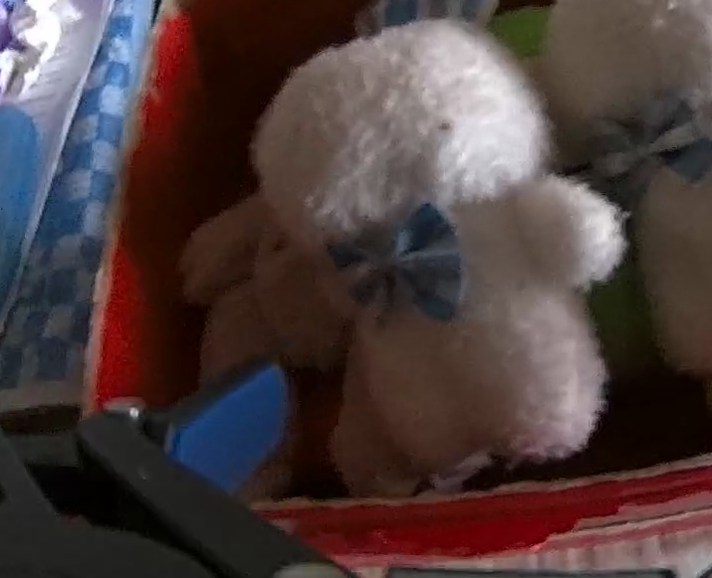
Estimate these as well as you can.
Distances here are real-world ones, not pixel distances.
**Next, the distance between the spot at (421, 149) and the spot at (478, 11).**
69 millimetres

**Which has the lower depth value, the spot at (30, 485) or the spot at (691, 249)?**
the spot at (30, 485)

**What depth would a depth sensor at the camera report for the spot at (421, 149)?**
169 millimetres

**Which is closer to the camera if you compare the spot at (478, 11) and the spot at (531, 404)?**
the spot at (531, 404)

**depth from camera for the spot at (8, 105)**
451 millimetres

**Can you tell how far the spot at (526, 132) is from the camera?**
174 millimetres

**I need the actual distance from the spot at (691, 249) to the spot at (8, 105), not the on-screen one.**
434 millimetres

